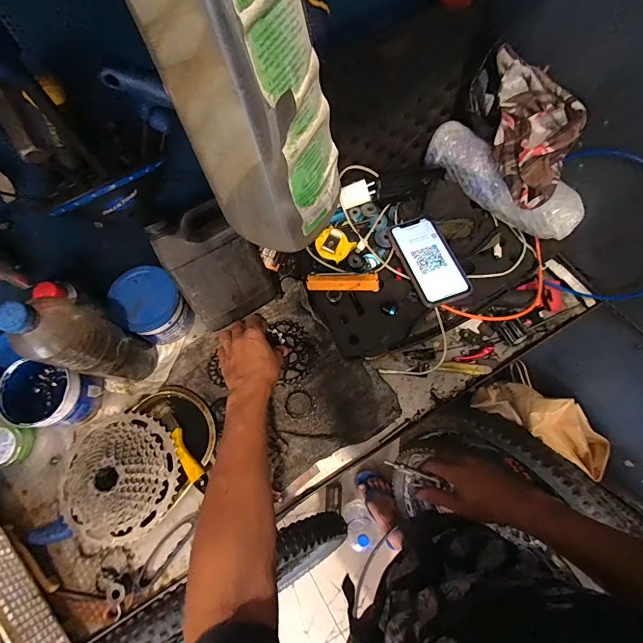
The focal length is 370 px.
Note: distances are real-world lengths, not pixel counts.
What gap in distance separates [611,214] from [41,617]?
0.93 m

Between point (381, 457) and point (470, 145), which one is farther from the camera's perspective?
point (381, 457)

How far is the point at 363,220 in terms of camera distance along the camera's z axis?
0.63 meters

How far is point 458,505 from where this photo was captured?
509 mm

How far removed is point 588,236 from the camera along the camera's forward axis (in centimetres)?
56.5

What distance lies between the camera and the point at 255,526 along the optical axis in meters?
0.34

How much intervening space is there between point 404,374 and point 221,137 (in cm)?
48.1

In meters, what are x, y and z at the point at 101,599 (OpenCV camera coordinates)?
(-0.305, 0.386, 0.508)

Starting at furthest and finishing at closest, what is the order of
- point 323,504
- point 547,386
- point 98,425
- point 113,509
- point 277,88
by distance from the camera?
point 323,504 → point 547,386 → point 98,425 → point 113,509 → point 277,88

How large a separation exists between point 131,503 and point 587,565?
57.1 cm

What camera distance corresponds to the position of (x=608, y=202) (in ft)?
1.67

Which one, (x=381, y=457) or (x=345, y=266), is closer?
(x=345, y=266)

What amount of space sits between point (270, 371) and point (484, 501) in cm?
33.4

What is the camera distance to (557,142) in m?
0.50

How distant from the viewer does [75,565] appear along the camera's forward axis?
526 mm

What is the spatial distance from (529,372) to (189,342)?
30.60 inches

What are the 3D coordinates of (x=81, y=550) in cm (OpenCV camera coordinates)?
(-34.7, 33.0, 53.0)

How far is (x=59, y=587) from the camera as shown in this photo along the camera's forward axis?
1.678ft

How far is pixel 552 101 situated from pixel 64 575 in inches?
36.76

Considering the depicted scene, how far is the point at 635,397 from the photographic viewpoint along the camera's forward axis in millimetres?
653

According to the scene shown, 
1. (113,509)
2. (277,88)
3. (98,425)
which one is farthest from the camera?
(98,425)

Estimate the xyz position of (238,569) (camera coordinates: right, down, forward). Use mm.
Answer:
(-70, 210, 310)

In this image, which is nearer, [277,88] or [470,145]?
[277,88]
